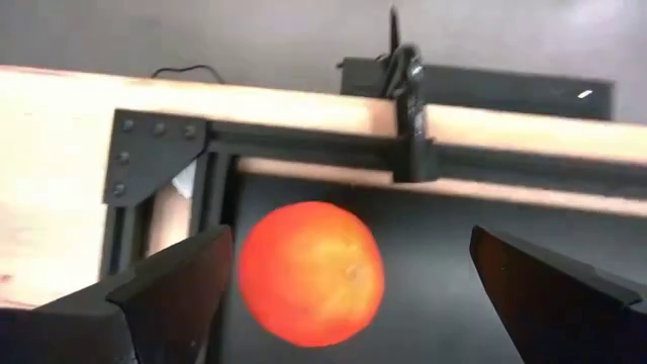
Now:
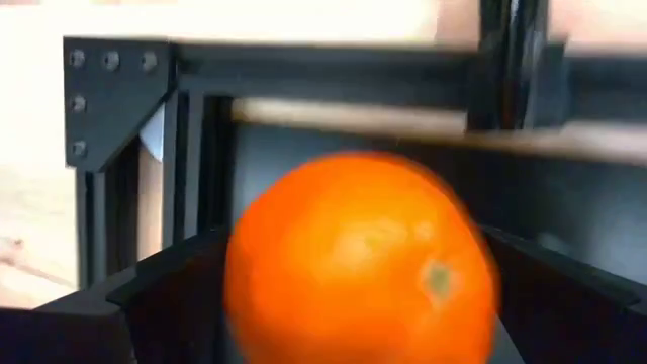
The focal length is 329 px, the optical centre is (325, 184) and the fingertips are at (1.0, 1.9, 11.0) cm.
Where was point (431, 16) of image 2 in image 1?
[367, 118]
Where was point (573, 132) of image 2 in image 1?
[442, 183]
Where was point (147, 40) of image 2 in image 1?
[190, 117]
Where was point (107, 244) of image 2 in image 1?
[128, 265]
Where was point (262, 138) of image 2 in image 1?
[262, 184]
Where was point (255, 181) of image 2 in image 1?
[254, 213]
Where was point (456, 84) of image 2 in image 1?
[385, 156]
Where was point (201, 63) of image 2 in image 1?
[226, 134]
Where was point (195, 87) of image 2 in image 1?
[220, 149]
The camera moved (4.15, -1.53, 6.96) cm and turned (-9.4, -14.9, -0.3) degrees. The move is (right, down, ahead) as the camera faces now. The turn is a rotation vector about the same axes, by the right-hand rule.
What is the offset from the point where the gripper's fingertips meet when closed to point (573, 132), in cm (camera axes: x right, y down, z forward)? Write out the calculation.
Match in image 1: (442, 183)
Lens distortion: small, but the point shifts too little to triangulate reliably
Depth ≈ 10.6 cm
Right of the camera = (x - centre x) * depth / focal length = (573 - 325) * 10.6 / 329 = 8.0 cm
Down from the camera = (y - centre y) * depth / focal length = (132 - 184) * 10.6 / 329 = -1.7 cm
From the fingertips = (right, down, depth) - fingertips = (8.0, -1.7, 10.6) - (1.0, 1.9, 11.0) = (7.0, -3.6, -0.4) cm
If I closed now, would that point be between the fingertips? no
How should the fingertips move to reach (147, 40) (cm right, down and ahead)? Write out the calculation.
Match in image 1: (190, 117)
Lens distortion: small
With the camera's turn undone = (190, 117) rotated by (9.4, 14.9, 0.3) degrees = (279, 64)
Shift in x = 279 - 147 = 132 px
Pixels from centre = 279 - 325 = -46 px
Depth = (focal length * move right - pixels from centre * move ahead) / shift = (329 * 4.15 - (-46) * 6.96) / 132 = (1365.35 - (-320.16)) / 132 = 1685.51 / 132 = 12.8 cm
Right of the camera = (x - centre x) * depth / focal length = (147 - 325) * 12.8 / 329 = -6.9 cm
Down from the camera = (y - centre y) * depth / focal length = (40 - 184) * 12.8 / 329 = -5.6 cm
From the fingertips = (right, down, depth) - fingertips = (-6.9, -5.6, 12.8) - (1.0, 1.9, 11.0) = (-7.9, -7.5, 1.8) cm
If I closed now, would that point be between the fingertips? no
